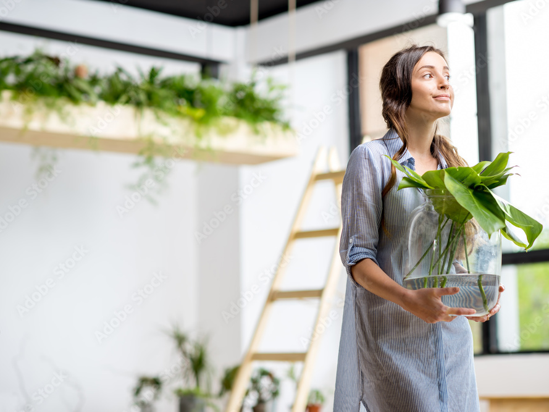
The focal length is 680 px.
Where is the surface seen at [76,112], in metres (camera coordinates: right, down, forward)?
(-0.96, -0.45, 3.33)

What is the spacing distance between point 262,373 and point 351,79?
2.42 metres

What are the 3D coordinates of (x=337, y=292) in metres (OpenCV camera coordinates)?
(0.49, 0.67, 5.32)

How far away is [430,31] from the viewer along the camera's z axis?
16.4ft

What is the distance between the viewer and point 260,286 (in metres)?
5.19

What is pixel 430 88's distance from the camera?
1425 mm

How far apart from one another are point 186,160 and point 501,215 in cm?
442

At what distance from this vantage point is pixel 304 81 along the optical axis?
5.41m

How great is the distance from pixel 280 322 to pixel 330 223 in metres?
0.87

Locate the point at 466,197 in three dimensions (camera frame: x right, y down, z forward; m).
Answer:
(0.34, -0.02, 1.22)

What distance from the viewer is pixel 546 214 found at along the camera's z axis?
4.21 metres

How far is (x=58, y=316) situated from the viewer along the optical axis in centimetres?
471

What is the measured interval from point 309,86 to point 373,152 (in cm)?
408

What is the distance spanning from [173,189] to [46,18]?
61.1 inches

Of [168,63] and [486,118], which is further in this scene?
[168,63]

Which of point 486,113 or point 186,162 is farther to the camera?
point 186,162

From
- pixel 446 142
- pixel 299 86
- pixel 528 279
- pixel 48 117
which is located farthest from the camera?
pixel 299 86

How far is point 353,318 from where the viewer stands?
1459mm

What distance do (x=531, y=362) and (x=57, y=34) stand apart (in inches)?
150

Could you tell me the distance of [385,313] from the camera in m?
1.36

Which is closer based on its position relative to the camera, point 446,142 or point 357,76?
point 446,142

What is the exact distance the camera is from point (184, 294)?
5412mm

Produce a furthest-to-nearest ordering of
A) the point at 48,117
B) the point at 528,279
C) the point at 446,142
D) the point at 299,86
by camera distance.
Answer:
the point at 299,86, the point at 528,279, the point at 48,117, the point at 446,142
